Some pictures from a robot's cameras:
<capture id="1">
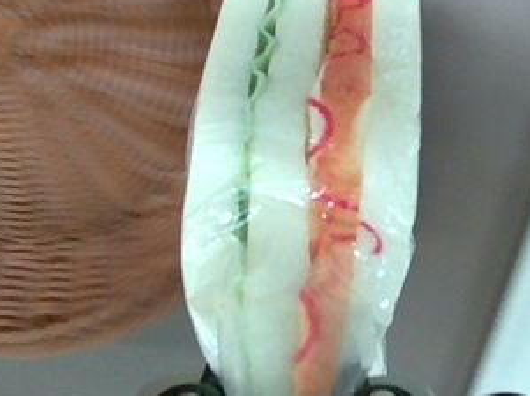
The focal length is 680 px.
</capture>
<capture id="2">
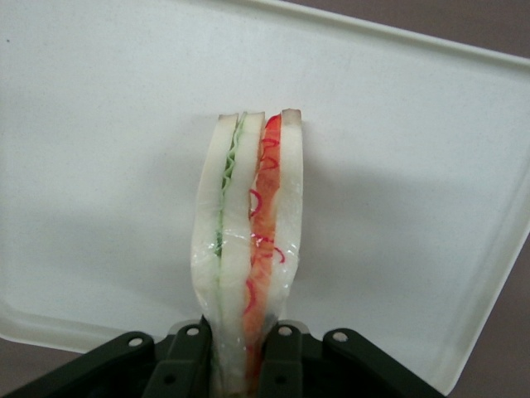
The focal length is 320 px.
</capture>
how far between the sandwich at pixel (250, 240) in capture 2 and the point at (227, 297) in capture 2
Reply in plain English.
2 cm

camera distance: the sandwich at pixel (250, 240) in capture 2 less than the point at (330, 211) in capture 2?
Yes

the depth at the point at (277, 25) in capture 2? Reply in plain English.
Its depth is about 19 cm.

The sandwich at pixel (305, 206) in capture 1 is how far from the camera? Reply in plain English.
14 cm from the camera.

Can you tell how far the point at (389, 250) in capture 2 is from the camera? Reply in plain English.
23 cm from the camera.

